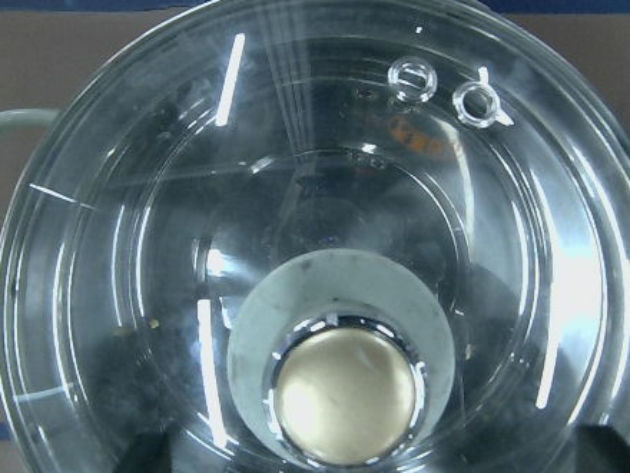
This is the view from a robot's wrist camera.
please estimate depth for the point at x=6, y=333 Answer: 23.4 centimeters, roughly.
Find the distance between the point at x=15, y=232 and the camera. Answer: The point at x=15, y=232 sits about 23.1 centimeters away.
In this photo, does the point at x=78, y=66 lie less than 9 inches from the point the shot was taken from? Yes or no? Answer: no
